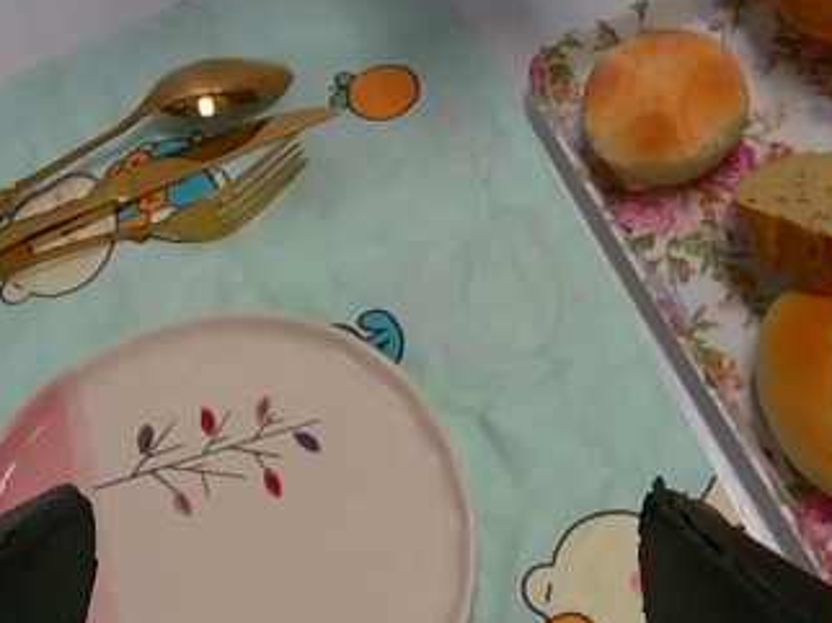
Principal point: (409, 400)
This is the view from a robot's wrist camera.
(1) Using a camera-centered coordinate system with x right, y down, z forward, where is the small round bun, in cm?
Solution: (9.8, -11.3, 38.9)
